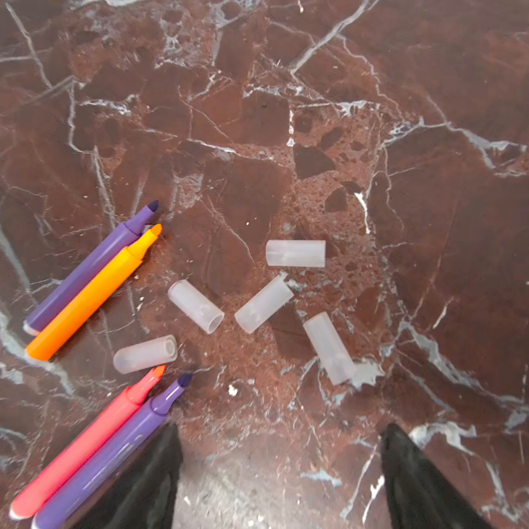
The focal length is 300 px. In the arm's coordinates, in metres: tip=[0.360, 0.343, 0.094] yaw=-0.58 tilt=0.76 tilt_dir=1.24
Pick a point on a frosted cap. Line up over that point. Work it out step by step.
Frosted cap: at (144, 355)
Going straight down, the gripper lands at: (305, 397)
Offset right in the picture ≈ -0.099 m
Offset up in the picture ≈ 0.023 m
Picture right, in the arm's axes = (cos(yaw), sin(yaw)) = (cos(-0.58), sin(-0.58)) = (0.836, -0.548)
Picture up, in the arm's axes = (-sin(yaw), cos(yaw)) = (0.548, 0.836)
Move = offset right × picture right + offset up × picture up = -0.099 × (0.836, -0.548) + 0.023 × (0.548, 0.836) = (-0.070, 0.073) m
Target = tip + move = (0.360, 0.343) + (-0.070, 0.073) = (0.290, 0.416) m
Length of the move = √((-0.070)² + 0.073²) = 0.101 m
Already lined up (within 0.02 m)? 0.101 ≥ 0.02, so no
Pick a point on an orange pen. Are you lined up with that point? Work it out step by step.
Orange pen: at (89, 300)
Going straight down, the gripper lands at: (305, 397)
Offset right in the picture ≈ -0.145 m
Offset up in the picture ≈ 0.057 m
Picture right, in the arm's axes = (cos(yaw), sin(yaw)) = (cos(-0.58), sin(-0.58)) = (0.836, -0.548)
Picture up, in the arm's axes = (-sin(yaw), cos(yaw)) = (0.548, 0.836)
Move = offset right × picture right + offset up × picture up = -0.145 × (0.836, -0.548) + 0.057 × (0.548, 0.836) = (-0.090, 0.127) m
Target = tip + move = (0.360, 0.343) + (-0.090, 0.127) = (0.270, 0.470) m
Length of the move = √((-0.090)² + 0.127²) = 0.156 m
Lined up (within 0.02 m)? 0.156 ≥ 0.02, so no
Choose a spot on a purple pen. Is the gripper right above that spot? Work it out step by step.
Purple pen: at (127, 232)
Going straight down, the gripper lands at: (305, 397)
Offset right in the picture ≈ -0.119 m
Offset up in the picture ≈ 0.100 m
Picture right, in the arm's axes = (cos(yaw), sin(yaw)) = (cos(-0.58), sin(-0.58)) = (0.836, -0.548)
Picture up, in the arm's axes = (-sin(yaw), cos(yaw)) = (0.548, 0.836)
Move = offset right × picture right + offset up × picture up = -0.119 × (0.836, -0.548) + 0.100 × (0.548, 0.836) = (-0.045, 0.149) m
Target = tip + move = (0.360, 0.343) + (-0.045, 0.149) = (0.315, 0.492) m
Length of the move = √((-0.045)² + 0.149²) = 0.156 m
Lined up (within 0.02 m)? 0.156 ≥ 0.02, so no
